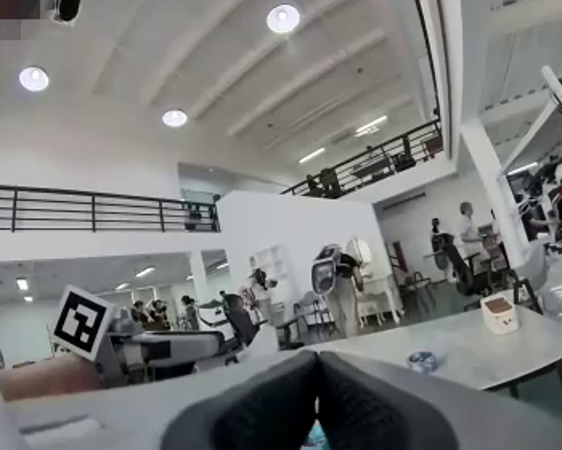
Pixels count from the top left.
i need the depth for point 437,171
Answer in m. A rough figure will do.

4.84 m

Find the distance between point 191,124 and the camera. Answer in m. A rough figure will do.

7.33 m

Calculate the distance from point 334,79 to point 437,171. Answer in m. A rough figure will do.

4.14 m

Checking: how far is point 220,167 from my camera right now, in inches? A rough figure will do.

308 in

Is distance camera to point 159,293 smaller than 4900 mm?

nope

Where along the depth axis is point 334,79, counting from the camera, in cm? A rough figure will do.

657 cm

